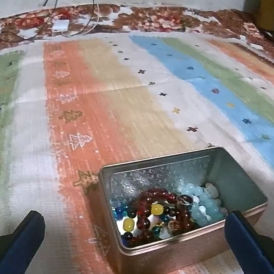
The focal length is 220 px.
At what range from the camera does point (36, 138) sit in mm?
326

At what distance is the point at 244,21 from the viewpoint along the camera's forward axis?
1091mm

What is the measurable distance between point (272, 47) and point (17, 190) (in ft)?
4.200

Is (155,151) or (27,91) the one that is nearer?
(155,151)

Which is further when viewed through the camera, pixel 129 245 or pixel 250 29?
pixel 250 29

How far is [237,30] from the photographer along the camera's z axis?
1057 mm

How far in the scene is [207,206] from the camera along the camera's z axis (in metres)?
0.230

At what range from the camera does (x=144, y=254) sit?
0.138 m

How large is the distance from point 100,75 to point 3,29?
70.3 cm

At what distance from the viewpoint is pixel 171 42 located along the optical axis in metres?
0.789

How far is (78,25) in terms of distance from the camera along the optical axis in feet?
2.853

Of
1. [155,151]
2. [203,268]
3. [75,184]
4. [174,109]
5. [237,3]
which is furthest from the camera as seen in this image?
[237,3]

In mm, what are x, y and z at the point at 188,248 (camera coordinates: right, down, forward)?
(42, 89, 159)

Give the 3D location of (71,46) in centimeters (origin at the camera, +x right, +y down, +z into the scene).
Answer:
(-21.5, -30.3, 67.6)

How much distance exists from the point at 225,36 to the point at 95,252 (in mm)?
1142

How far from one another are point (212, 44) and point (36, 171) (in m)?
0.855

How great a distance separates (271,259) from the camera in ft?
0.207
